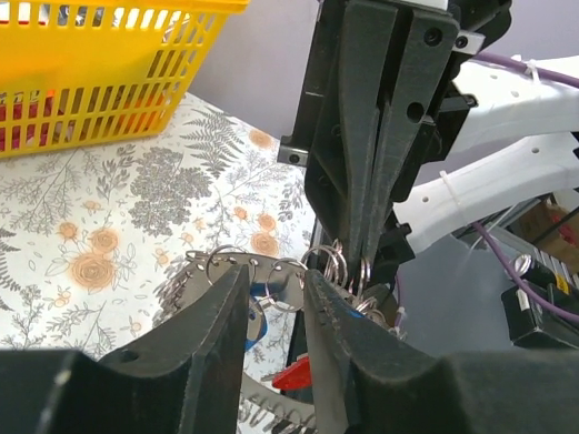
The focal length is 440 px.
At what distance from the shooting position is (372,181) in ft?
0.629

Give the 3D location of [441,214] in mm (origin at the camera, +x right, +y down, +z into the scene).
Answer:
(165, -2, 476)

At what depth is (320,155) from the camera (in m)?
0.225

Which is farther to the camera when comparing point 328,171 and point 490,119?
point 490,119

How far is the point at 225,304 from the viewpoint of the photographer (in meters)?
0.105

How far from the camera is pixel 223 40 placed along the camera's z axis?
69.2cm

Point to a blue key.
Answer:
(256, 318)

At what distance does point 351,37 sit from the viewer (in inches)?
7.57

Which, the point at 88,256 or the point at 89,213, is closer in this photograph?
the point at 88,256

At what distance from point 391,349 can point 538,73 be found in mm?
362

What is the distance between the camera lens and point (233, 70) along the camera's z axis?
2.373 ft

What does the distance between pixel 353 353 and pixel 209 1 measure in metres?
0.450

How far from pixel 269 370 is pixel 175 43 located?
375mm

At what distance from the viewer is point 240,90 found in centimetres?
74.5

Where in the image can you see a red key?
[296, 373]

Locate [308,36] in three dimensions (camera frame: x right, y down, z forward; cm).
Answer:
(2.9, -27.6, 66.9)

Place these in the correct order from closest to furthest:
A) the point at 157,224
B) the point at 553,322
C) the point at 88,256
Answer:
the point at 88,256 < the point at 157,224 < the point at 553,322

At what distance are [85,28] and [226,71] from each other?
351 millimetres

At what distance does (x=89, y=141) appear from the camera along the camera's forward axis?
0.539 meters
